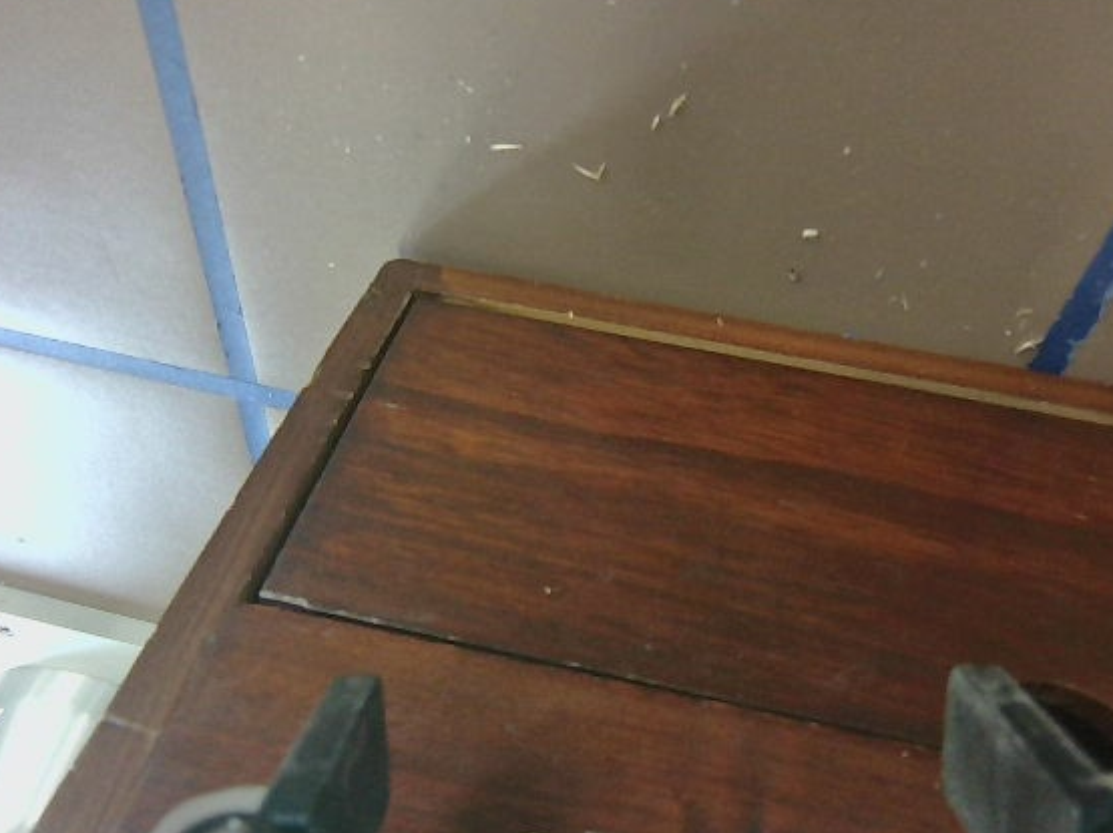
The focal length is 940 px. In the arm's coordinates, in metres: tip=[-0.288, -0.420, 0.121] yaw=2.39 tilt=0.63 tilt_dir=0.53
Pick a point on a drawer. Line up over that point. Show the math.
Drawer: at (744, 552)
Where the gripper would land: (745, 258)
Gap right in the image ~ 0.011 m
Gap up in the image ~ -0.020 m
Image right, in the arm's axes = (cos(yaw), sin(yaw)) = (cos(2.39), sin(2.39)) = (-0.731, 0.683)
Image up, in the arm's axes = (-sin(yaw), cos(yaw)) = (-0.683, -0.731)
Move = gap right * image right + gap up * image up = 0.011 * (-0.731, 0.683) + (-0.020) * (-0.683, -0.731) = (0.006, 0.022) m
Goal = tip + move = (-0.288, -0.420) + (0.006, 0.022) = (-0.282, -0.398) m
Distance to move = sqrt(0.006**2 + 0.022**2) = 0.023 m
Lined up before the move (within 0.02 m)? 0.023 >= 0.02, so no
